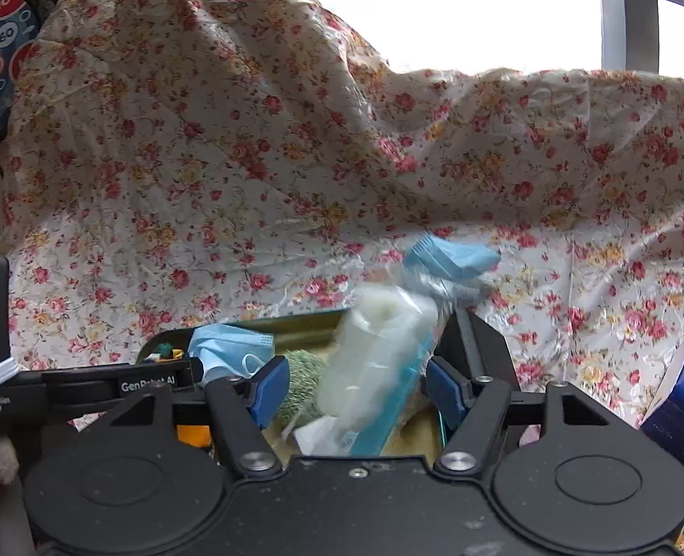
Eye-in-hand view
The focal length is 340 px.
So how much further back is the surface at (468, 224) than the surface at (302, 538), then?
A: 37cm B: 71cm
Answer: A: 37cm
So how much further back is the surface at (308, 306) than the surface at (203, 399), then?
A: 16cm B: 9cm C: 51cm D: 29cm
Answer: D: 29cm
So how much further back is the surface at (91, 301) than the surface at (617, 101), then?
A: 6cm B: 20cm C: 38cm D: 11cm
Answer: D: 11cm
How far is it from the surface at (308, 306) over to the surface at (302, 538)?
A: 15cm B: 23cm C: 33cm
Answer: C: 33cm
